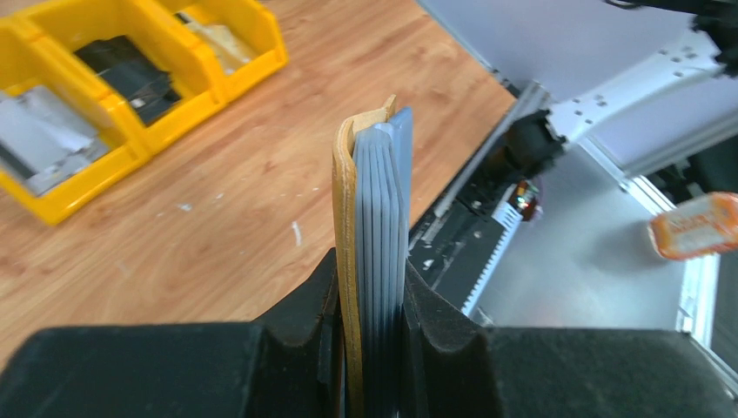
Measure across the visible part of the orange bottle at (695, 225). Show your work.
Physical size ~ 10.6 cm
Edge pixels: (691, 200), (701, 255)
Size in pixels = sqrt((701 - 691)**2 + (255 - 200)**2) = 56 px
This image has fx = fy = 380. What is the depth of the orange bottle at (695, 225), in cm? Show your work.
Distance = focal length * physical size / size in pixels = 380 * 10.6 / 56 = 71.9 cm
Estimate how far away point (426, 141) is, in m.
0.639
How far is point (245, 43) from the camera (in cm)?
55.8
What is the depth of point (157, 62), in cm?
49.3
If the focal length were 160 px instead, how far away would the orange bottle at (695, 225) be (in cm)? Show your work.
Distance = focal length * physical size / size in pixels = 160 * 10.6 / 56 = 30.3 cm
